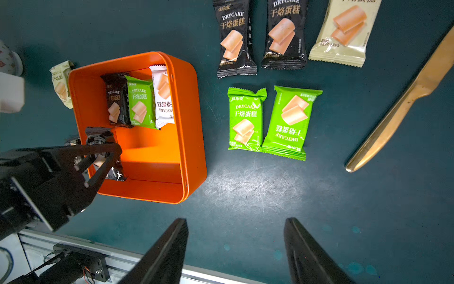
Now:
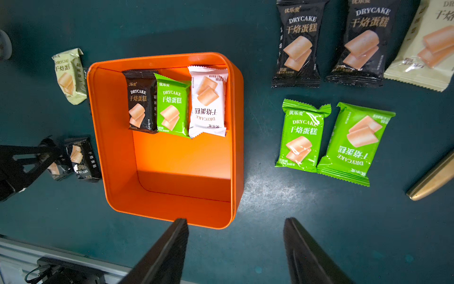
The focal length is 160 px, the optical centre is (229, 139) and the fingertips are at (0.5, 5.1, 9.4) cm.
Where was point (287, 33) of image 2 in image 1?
[222, 28]
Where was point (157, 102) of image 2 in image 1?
[129, 99]
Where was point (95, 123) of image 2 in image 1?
[77, 121]
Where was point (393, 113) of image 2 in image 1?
[320, 91]
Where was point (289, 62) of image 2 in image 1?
[226, 54]
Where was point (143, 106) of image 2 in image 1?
[118, 104]
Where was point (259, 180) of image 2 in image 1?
[219, 163]
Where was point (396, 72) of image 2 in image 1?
[319, 53]
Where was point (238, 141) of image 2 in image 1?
[187, 128]
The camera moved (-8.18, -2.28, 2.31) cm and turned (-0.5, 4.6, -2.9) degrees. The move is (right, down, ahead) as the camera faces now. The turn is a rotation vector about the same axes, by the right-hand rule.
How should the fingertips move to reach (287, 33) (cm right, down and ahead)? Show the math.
Match in image 1: (222, 28)
Lens distortion: small
Corrected for the turn = (222, 28) rotated by (0.5, -4.6, 2.9) degrees = (215, 25)
Disparity in x = 215 - 287 = -72 px
Pixels from centre = 215 - 229 = -14 px
Depth = (focal length * move right - pixels from centre * move ahead) / disparity = (160 * (-8.18) - (-14) * 2.31) / (-72) = (-1308.8 - (-32.34)) / (-72) = -1276.46 / (-72) = 17.7 cm
Right of the camera ~ 6.5 cm
Down from the camera ~ -11.0 cm
Offset = (right, down, depth) - fingertips = (6.5, -11.0, 17.7) - (0.5, 5.1, 9.4) = (6.0, -16.1, 8.3) cm
Between the fingers? no
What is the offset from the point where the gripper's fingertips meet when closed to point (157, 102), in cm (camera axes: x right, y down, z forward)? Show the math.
Match in image 1: (129, 99)
Lens distortion: small
Corrected for the turn = (129, 99) rotated by (0.5, -4.6, 2.9) degrees = (112, 90)
Disparity in x = 112 - 157 = -45 px
Pixels from centre = 112 - 229 = -117 px
Depth = (focal length * move right - pixels from centre * move ahead) / disparity = (160 * (-8.18) - (-117) * 2.31) / (-45) = (-1308.8 - (-270.27)) / (-45) = -1038.53 / (-45) = 23.1 cm
Right of the camera ~ -10.4 cm
Down from the camera ~ -5.1 cm
Offset = (right, down, depth) - fingertips = (-10.4, -5.1, 23.1) - (0.5, 5.1, 9.4) = (-10.9, -10.2, 13.7) cm
Between the fingers? no
